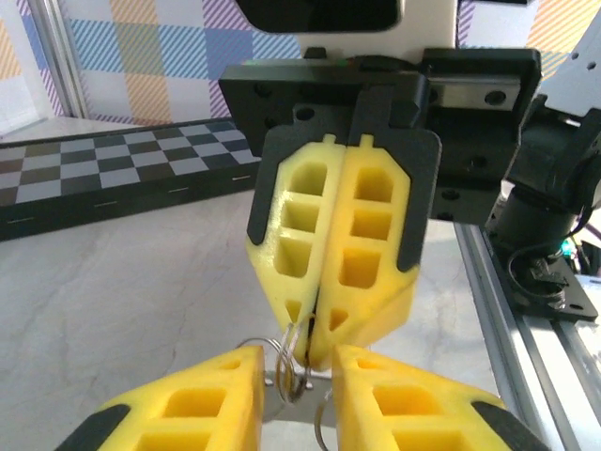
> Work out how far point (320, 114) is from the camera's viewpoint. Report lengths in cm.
Roughly 11.5 cm.
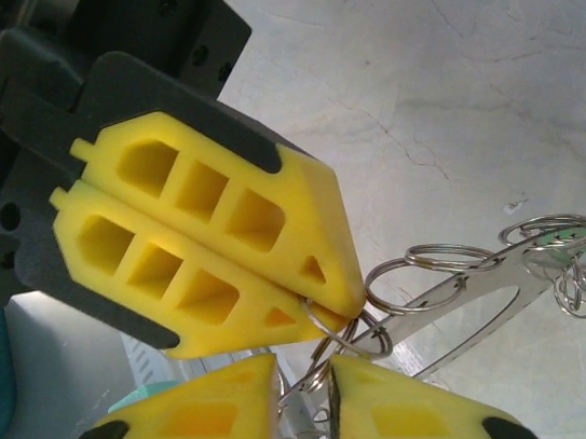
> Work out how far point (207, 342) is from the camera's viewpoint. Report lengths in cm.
Roughly 8.8 cm.
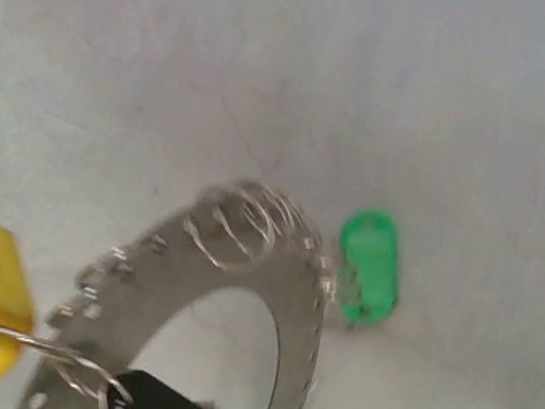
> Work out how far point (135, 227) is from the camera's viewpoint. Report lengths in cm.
Roughly 32.5 cm.
